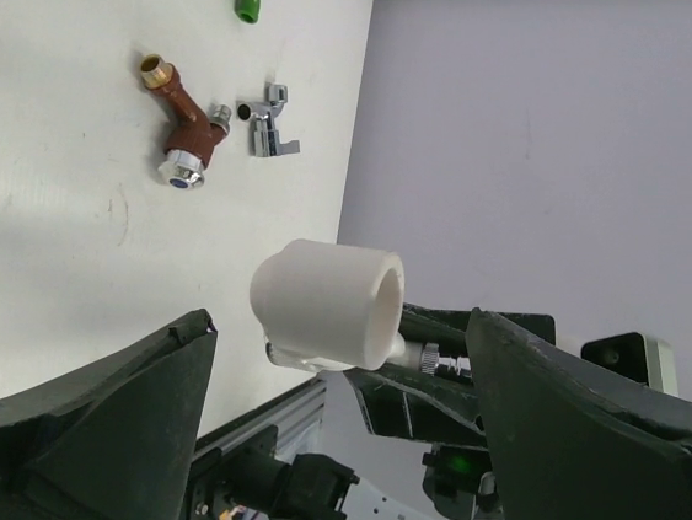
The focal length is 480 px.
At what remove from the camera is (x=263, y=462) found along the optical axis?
0.59 metres

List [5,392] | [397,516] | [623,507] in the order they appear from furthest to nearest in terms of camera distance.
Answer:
[397,516] → [5,392] → [623,507]

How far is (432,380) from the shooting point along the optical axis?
0.774 ft

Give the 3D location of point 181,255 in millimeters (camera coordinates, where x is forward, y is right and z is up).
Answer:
(450, -154, 5)

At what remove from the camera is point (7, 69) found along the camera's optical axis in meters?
0.28

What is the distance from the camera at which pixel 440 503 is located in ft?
1.20

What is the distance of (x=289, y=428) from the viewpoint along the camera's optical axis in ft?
2.50

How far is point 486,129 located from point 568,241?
229 millimetres

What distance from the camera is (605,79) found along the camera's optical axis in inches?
29.74

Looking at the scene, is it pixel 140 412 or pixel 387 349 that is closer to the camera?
pixel 140 412

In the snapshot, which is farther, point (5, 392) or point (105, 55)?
point (105, 55)

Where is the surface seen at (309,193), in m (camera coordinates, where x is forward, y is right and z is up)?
(0.704, -0.054, 0.096)

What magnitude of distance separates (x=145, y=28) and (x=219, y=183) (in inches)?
6.32

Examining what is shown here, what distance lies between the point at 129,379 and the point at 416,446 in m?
0.85

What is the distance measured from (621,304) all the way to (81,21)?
77.5cm

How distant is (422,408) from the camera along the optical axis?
0.26m

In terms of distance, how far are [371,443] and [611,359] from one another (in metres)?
0.69

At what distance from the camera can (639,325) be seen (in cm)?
73.7

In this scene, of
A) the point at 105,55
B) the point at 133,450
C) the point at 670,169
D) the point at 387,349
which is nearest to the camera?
the point at 133,450

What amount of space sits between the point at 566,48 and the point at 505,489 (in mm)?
834

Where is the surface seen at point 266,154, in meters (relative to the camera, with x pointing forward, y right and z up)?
(0.532, -0.088, 0.116)

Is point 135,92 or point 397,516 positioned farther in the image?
point 397,516

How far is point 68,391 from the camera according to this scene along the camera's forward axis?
0.08 meters
